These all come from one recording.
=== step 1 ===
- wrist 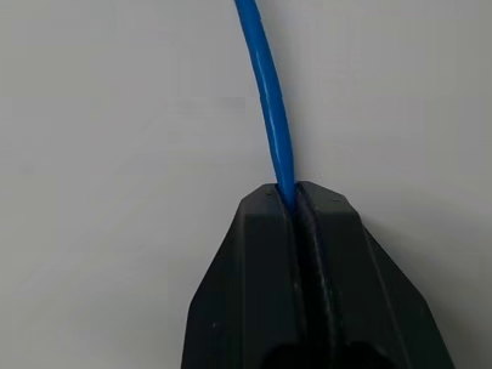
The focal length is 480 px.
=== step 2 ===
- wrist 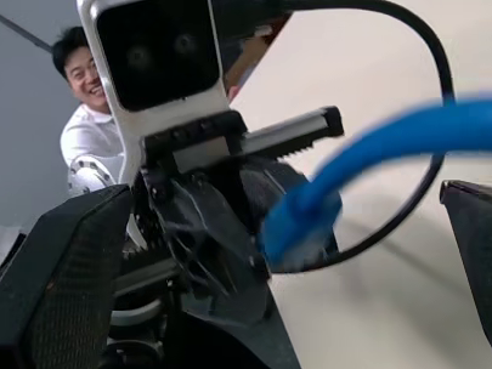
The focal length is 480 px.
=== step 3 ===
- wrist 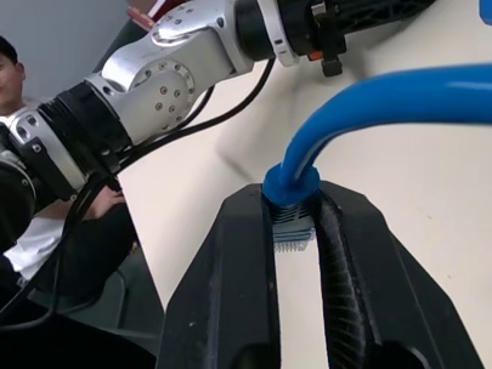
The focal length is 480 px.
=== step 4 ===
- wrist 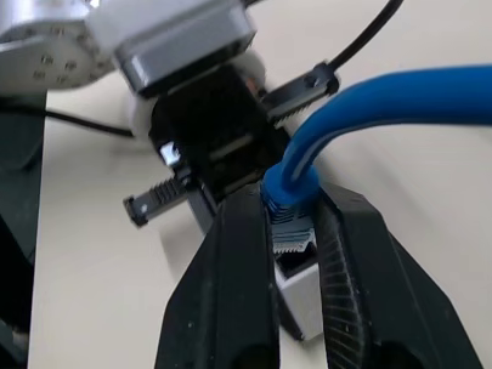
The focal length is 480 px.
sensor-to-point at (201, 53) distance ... 5.8 inches
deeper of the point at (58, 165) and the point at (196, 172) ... The point at (58, 165)
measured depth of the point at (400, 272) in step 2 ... 10.6 inches
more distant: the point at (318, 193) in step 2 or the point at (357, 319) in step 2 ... The point at (357, 319) in step 2
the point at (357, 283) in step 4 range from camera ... 2.6 inches
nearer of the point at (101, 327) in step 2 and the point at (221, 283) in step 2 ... The point at (101, 327) in step 2
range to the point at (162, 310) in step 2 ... 12.3 inches
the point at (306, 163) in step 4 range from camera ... 3.0 inches
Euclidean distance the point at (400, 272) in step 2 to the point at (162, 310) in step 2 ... 5.9 inches
